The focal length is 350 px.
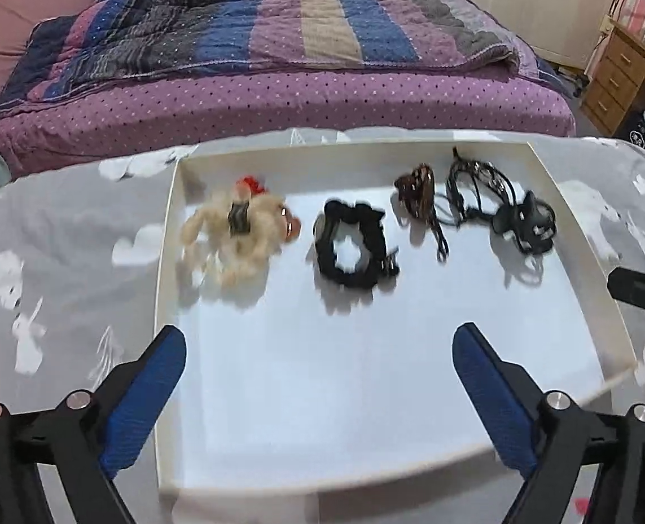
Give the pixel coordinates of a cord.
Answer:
(416, 193)

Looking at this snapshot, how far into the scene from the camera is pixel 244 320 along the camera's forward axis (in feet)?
0.747

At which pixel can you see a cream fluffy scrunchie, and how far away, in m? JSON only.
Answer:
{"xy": [236, 236], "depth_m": 0.245}

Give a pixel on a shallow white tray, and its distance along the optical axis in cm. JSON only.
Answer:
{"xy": [171, 269], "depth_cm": 22.4}

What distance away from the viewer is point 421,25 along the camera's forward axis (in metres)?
0.961

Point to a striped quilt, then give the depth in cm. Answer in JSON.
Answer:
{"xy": [261, 21], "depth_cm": 96.2}

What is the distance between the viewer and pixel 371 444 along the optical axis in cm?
19.0

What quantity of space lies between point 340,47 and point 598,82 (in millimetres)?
2053

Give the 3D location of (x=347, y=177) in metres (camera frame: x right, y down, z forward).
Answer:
(0.021, -0.070, 0.285)

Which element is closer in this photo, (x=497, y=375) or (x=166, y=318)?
(x=497, y=375)

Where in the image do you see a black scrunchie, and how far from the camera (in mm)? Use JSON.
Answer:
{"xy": [354, 244], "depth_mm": 261}

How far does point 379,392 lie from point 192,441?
4.75 inches

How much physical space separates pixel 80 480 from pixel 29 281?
282 millimetres

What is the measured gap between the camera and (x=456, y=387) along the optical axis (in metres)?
0.209

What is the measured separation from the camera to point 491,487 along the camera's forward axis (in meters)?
0.172

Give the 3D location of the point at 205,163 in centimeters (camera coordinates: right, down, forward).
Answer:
(-9.5, -7.8, 26.4)

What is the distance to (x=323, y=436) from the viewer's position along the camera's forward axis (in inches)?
7.57

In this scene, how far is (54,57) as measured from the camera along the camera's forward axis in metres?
0.886

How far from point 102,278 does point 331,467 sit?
214 mm

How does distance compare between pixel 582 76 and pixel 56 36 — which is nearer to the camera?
pixel 56 36

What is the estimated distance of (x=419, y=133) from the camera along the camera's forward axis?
0.346 m
